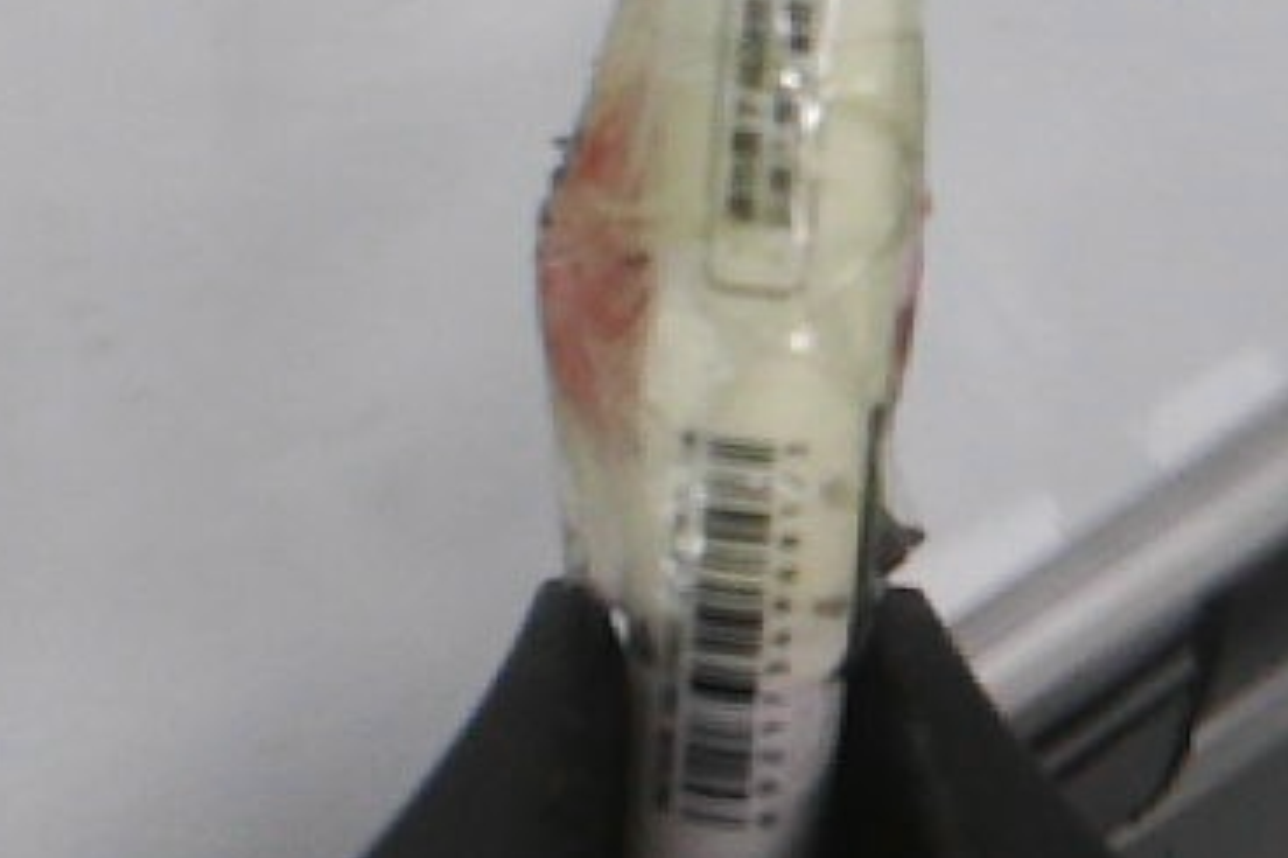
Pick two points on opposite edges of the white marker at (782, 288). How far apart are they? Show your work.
Real size ≈ 2.4 cm
Opposite edges: (538, 276), (919, 296)
Size in pixels = √((919 - 538)² + (296 - 276)²) = 382 px
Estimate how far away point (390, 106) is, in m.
0.21
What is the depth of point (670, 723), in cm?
10.1
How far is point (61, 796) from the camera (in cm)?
22.1
